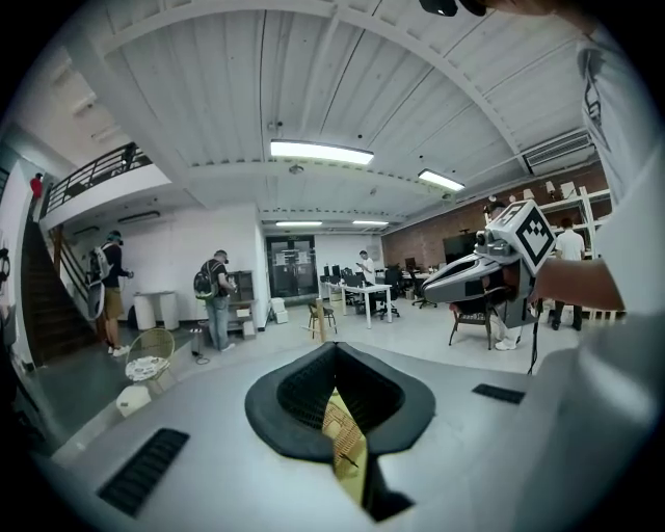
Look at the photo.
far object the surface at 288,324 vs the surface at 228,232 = the surface at 288,324
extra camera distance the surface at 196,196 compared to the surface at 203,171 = 1.4 ft
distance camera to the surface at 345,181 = 9.5 ft
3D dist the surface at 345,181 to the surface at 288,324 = 10.9 ft
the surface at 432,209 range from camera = 13.9 ft
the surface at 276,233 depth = 16.3 ft
